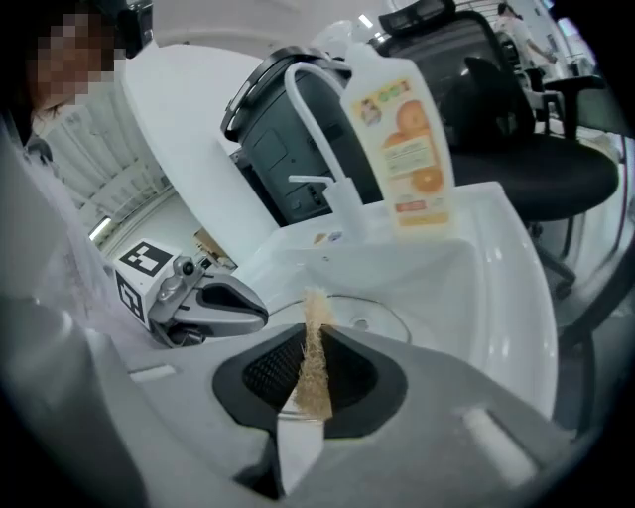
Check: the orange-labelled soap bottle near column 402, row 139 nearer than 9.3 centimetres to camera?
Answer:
no
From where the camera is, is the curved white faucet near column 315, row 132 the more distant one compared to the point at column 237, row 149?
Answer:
no
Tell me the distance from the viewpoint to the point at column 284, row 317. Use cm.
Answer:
37.2 centimetres
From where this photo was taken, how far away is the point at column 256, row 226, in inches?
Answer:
25.2 inches
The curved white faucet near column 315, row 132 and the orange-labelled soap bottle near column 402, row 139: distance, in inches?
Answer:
5.2 inches
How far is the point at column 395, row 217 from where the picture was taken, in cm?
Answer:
20.8 centimetres
